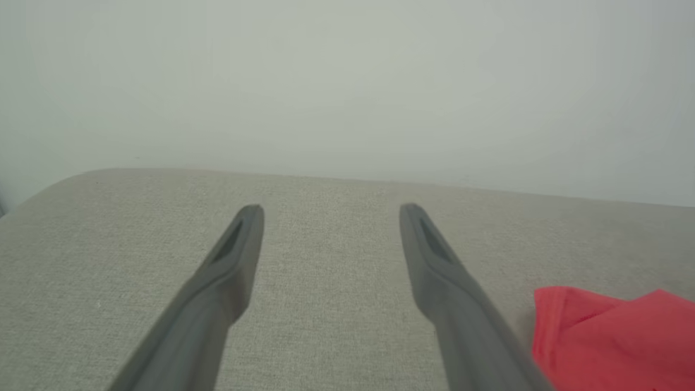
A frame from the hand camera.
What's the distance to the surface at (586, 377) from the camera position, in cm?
22.4 cm
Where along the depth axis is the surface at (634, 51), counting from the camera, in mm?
568 mm
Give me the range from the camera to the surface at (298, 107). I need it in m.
0.605 m
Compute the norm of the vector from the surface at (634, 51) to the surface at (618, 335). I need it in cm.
56.6 cm
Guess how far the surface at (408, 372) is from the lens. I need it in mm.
239 mm
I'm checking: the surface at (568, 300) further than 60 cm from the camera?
No
